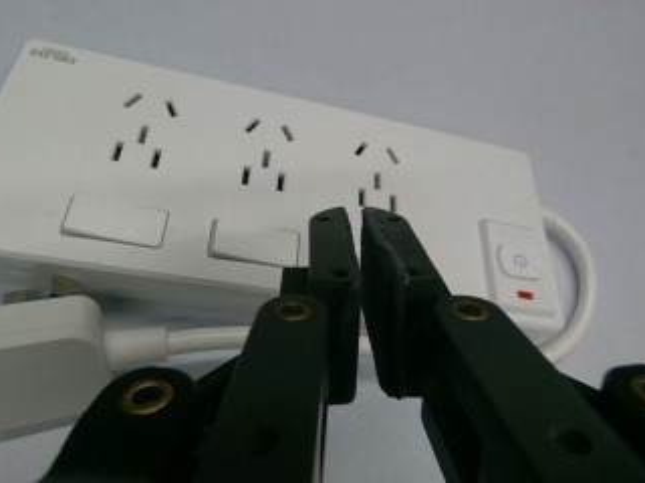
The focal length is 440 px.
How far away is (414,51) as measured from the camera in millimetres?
249

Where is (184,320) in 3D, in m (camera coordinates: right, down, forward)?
(-0.048, 0.028, 0.154)

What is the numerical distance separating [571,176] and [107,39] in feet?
0.80

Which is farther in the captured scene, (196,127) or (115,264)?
(196,127)

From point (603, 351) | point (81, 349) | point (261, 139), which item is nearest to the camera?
point (81, 349)

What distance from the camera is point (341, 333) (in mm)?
80

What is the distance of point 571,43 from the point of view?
0.30 m

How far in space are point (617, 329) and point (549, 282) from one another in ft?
0.20

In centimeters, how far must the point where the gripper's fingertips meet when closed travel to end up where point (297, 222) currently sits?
4.8

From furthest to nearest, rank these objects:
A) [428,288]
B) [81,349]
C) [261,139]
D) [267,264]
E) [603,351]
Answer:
[603,351]
[261,139]
[267,264]
[81,349]
[428,288]

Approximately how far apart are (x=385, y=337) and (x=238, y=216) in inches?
3.21

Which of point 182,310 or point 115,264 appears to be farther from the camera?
point 182,310

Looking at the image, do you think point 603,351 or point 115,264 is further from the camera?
point 603,351

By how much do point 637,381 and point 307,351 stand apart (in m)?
0.05

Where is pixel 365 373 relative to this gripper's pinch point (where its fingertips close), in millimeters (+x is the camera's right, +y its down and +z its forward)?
(6, 47, 50)

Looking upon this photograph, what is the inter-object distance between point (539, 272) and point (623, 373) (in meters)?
0.12

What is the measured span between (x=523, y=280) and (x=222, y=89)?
13.8cm

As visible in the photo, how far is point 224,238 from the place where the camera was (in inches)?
5.61

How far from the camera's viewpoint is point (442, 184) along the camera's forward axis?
0.588ft

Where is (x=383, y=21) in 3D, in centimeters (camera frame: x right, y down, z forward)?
(3.6, -12.8, 25.3)

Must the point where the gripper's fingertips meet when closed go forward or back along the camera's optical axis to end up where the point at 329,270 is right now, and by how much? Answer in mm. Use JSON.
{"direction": "back", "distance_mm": 30}

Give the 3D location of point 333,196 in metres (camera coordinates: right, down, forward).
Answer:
(0.004, -0.017, 0.163)

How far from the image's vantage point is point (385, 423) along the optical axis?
155mm

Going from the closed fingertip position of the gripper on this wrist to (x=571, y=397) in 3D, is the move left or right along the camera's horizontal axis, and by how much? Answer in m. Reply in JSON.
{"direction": "right", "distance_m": 0.021}

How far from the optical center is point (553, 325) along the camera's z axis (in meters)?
0.16

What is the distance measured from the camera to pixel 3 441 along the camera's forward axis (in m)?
0.12

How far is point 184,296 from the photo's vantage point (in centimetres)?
14.5
